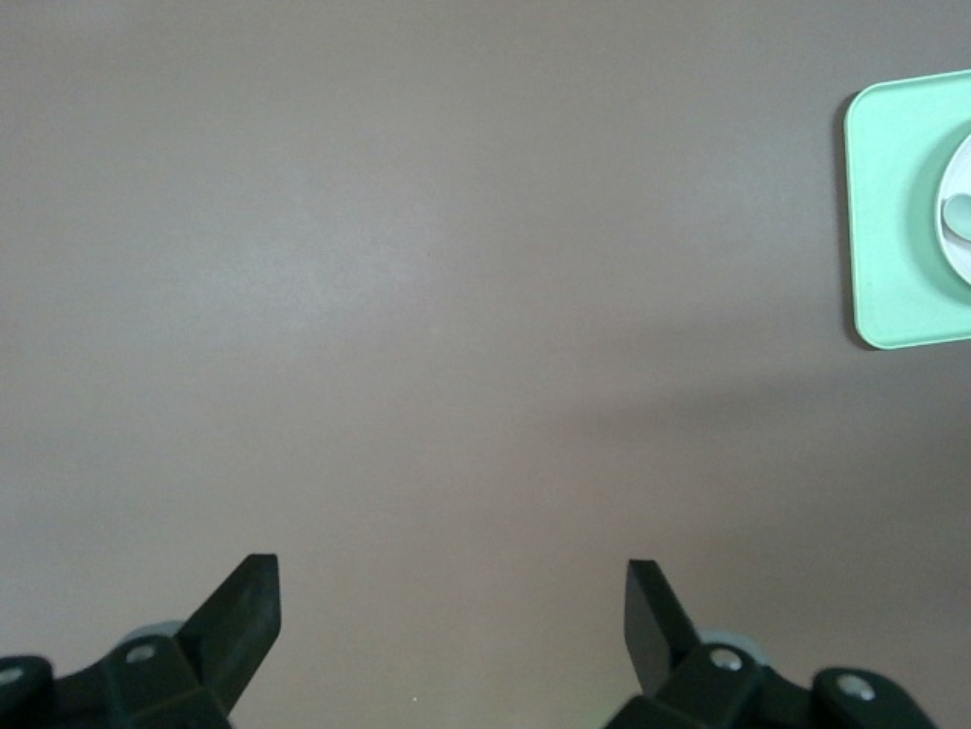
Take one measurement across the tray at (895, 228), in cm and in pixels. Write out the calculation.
Real span ≈ 26.9 cm
Edge pixels: (906, 79), (906, 347)
Span in the image = 347 - 79 = 268 px
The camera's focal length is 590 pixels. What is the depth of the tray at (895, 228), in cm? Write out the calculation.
Distance from the camera = focal length × real span / span in the image = 590 × 26.9 / 268 = 59.2 cm
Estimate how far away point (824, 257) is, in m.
0.609
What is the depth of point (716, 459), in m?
0.639
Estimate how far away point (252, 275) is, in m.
0.623
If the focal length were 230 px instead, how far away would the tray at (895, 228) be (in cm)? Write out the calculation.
Distance from the camera = focal length × real span / span in the image = 230 × 26.9 / 268 = 23.1 cm
